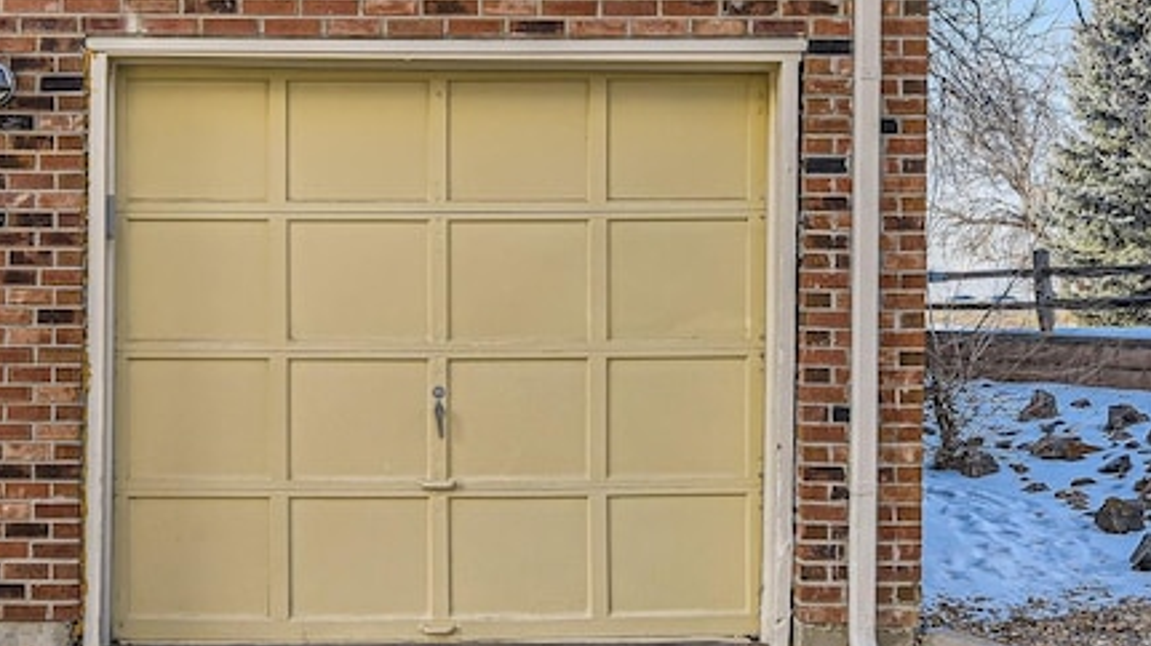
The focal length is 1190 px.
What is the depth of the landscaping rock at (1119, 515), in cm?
609.0
